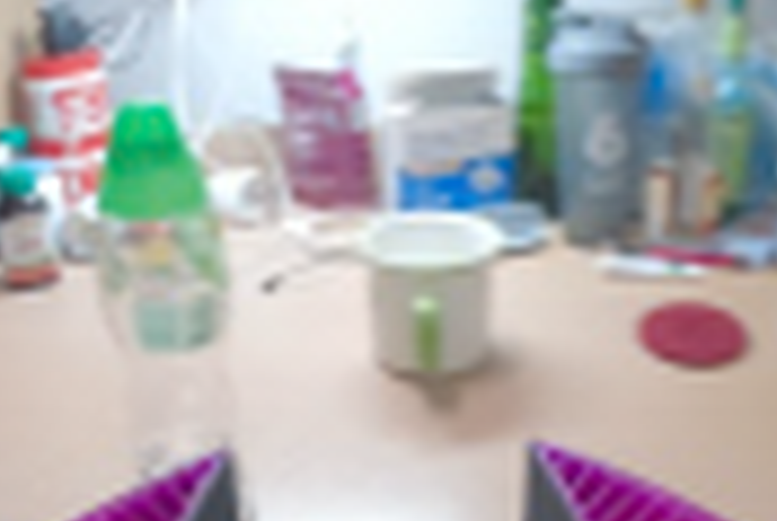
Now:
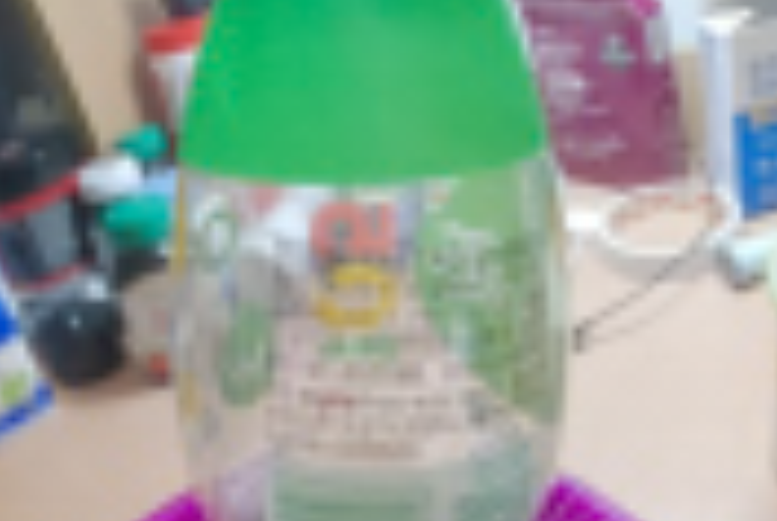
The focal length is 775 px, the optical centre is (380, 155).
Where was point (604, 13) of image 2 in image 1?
[330, 95]
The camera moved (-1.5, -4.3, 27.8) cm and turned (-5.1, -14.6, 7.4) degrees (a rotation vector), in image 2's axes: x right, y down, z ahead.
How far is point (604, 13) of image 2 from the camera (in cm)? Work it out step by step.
Match in image 1: (330, 95)
Lens distortion: too large to triangulate
Estimated depth ≈ 49.0 cm
